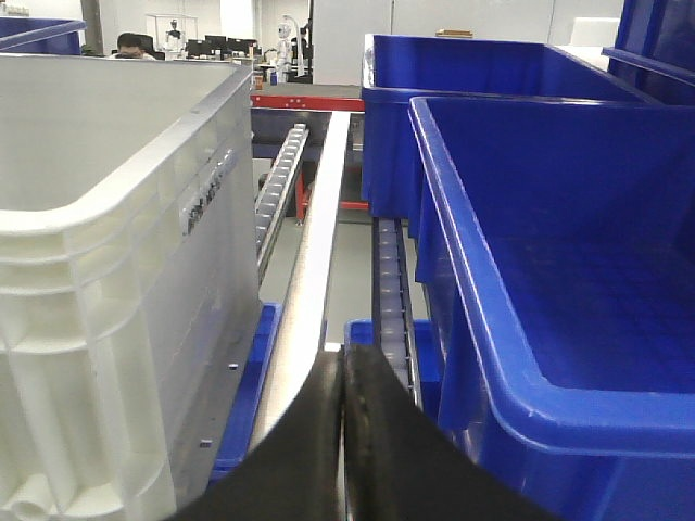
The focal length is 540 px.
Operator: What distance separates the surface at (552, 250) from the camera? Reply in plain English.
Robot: 65.1 cm, roughly.
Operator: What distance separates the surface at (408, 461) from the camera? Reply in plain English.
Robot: 8.3 cm, roughly.
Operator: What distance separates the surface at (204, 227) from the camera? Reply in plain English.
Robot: 31.8 cm, roughly.
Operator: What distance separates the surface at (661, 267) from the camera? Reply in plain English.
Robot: 62.1 cm, roughly.
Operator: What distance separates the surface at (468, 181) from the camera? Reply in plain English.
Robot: 64.0 cm, roughly.
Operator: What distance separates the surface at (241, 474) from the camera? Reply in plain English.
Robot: 7.4 cm, roughly.
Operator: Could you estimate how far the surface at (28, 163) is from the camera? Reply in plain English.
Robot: 45.3 cm or so.
